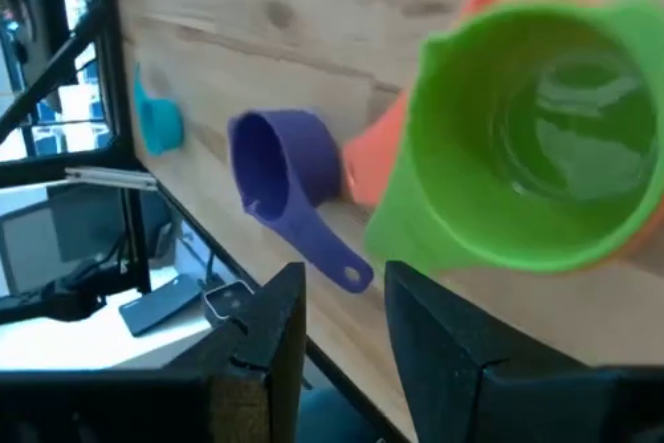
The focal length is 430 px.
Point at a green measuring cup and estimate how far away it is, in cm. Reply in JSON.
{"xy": [529, 179], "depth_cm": 17.2}
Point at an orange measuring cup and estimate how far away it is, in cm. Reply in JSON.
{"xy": [370, 151], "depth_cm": 19.1}
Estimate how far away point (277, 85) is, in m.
0.33
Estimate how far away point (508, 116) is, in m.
0.17
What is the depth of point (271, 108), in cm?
34.5
